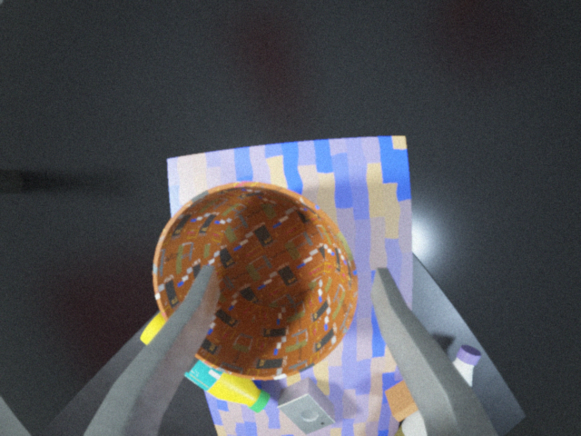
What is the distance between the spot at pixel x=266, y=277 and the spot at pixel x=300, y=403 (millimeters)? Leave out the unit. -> 159
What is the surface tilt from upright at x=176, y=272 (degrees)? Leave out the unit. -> 3
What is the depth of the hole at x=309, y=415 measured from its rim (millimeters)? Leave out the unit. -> 4
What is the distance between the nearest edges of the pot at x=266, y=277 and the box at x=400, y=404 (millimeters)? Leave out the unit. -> 162
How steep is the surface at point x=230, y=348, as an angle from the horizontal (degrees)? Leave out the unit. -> 87
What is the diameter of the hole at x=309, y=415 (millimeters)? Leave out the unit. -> 22
